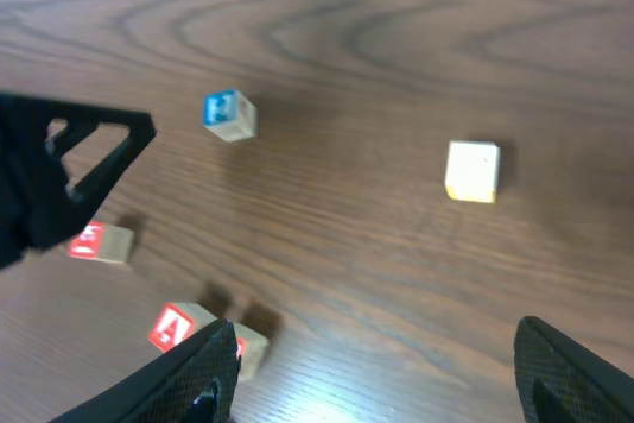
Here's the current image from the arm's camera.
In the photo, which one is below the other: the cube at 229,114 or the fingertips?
the fingertips

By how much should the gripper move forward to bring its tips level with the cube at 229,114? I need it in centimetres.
24.1cm

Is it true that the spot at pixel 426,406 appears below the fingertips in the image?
yes

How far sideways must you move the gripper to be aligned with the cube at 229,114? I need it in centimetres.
left by 11.5cm

